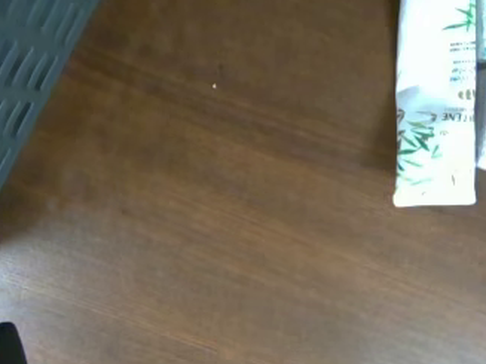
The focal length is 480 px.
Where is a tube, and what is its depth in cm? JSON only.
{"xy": [437, 3], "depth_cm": 32.8}
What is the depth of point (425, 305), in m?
0.386
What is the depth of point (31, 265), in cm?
38.8
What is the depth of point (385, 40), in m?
0.375
